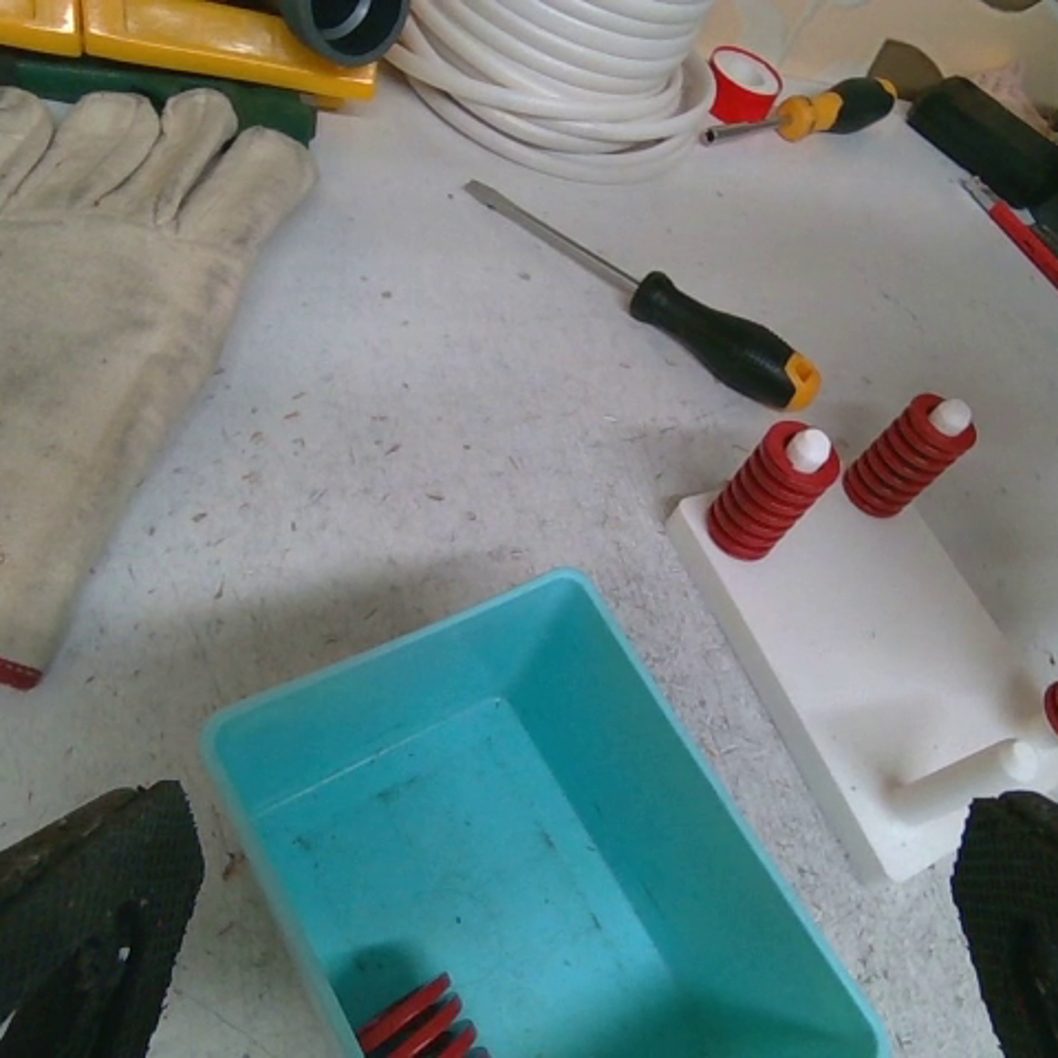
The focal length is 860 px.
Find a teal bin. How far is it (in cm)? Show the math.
Pixel: (391, 660)
Edge pixels: (314, 997), (730, 801)
Size in pixels = √((730 - 314)² + (997 - 801)²) = 460 px
Actual size ≈ 10.8 cm
Depth = focal length × actual size / size in pixels = 860 × 10.8 / 460 = 20.2 cm
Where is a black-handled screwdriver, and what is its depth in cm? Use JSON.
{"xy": [721, 342], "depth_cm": 40.0}
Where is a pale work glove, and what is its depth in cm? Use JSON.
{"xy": [38, 331], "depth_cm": 28.3}
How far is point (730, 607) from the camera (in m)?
0.33
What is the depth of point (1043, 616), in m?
0.41
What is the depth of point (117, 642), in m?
0.26
